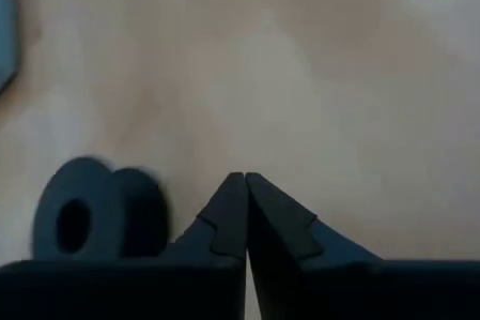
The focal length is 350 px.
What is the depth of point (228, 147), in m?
0.172
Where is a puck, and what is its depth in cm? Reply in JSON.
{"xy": [97, 223], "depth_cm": 16.1}
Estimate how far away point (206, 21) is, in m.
0.201
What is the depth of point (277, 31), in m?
0.174
